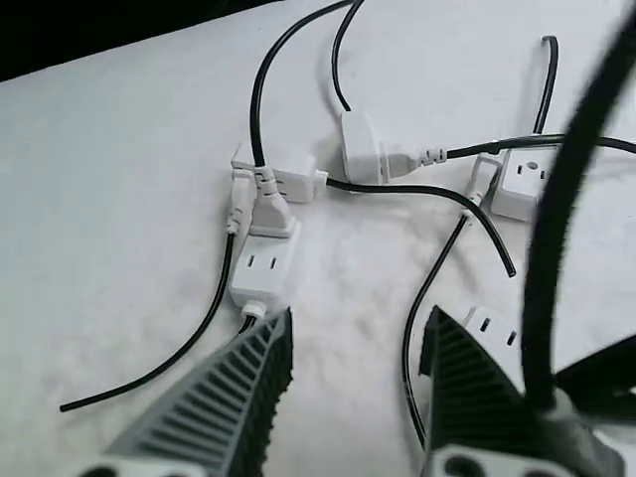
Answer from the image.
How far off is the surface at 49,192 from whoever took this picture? Its depth is about 0.268 m.
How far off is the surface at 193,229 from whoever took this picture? Its depth is about 0.244 m.
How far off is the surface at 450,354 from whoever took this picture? Its depth is about 0.105 m.
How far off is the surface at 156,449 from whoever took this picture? Its depth is about 0.080 m.
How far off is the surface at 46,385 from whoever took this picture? Its depth is about 0.208 m.
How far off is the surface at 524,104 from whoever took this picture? Its depth is about 0.264 m.
